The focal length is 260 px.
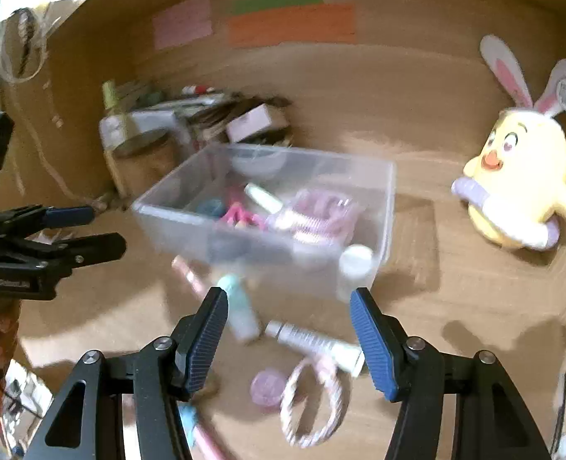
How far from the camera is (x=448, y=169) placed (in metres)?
0.340

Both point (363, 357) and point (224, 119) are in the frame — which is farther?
point (224, 119)

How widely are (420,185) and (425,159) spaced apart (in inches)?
1.72

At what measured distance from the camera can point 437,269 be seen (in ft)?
0.789

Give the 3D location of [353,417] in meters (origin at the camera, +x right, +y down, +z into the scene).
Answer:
(0.051, 0.137, 0.146)

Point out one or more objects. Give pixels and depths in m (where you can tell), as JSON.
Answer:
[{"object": "clear bin", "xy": [387, 186]}, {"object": "yellow plush chick", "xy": [520, 186]}, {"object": "white tube", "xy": [313, 340], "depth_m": 0.188}, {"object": "braided ring", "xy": [313, 407]}, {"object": "teal bottle", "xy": [238, 307], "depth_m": 0.217}]

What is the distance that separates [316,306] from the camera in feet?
0.744

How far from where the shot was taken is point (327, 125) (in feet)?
1.249

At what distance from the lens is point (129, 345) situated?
0.659 feet

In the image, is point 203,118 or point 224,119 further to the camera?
point 224,119

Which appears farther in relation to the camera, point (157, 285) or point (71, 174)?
point (71, 174)

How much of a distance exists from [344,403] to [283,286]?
0.122 m

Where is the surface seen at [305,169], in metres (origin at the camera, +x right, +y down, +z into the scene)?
(0.028, -0.078, 0.321)

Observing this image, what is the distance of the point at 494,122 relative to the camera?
0.257m

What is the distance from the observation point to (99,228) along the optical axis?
0.355m

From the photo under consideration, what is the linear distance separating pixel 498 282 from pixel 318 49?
38.7 centimetres

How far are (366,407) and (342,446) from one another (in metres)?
0.035

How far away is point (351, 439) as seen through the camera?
0.434 feet
